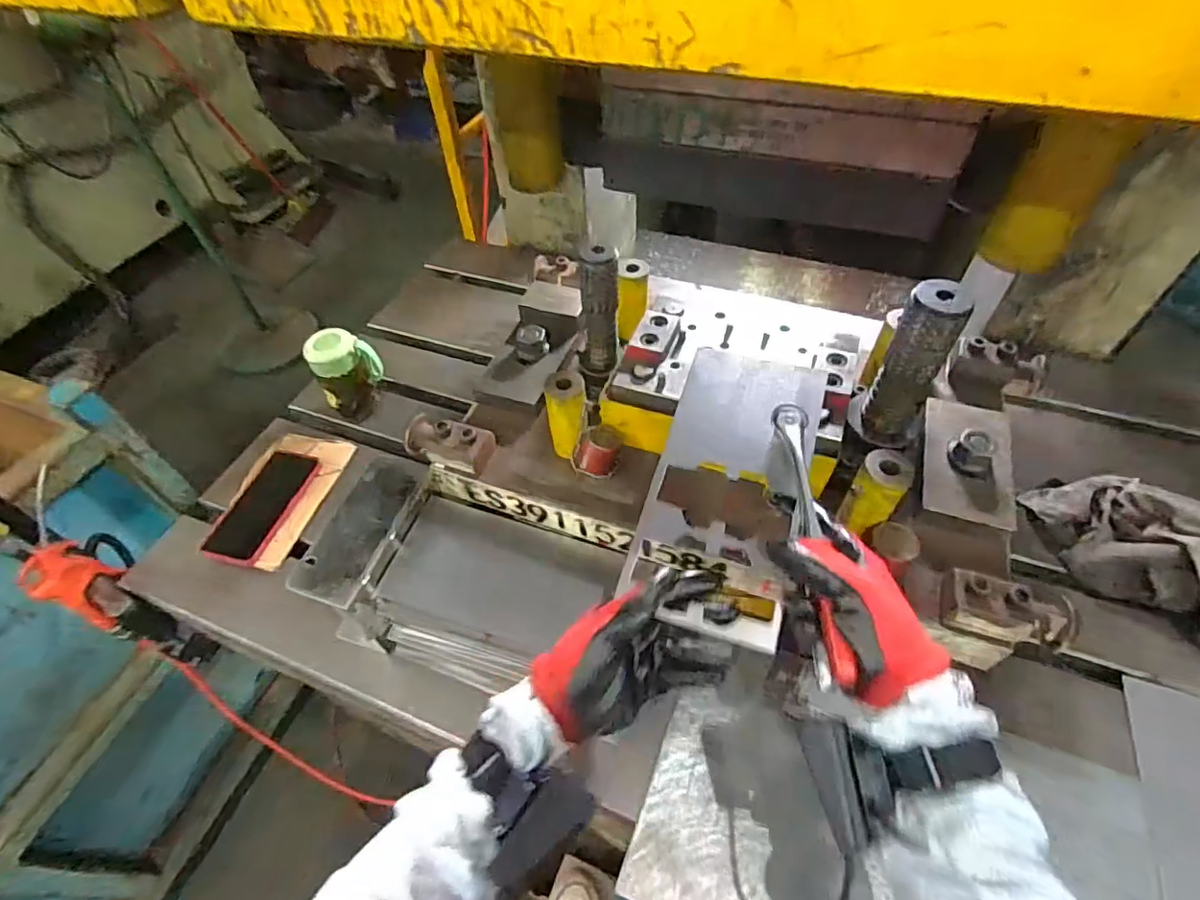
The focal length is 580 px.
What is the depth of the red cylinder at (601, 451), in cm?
60.5
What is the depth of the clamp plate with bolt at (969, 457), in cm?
57.0
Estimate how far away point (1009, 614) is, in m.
0.458
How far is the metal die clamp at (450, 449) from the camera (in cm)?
62.0
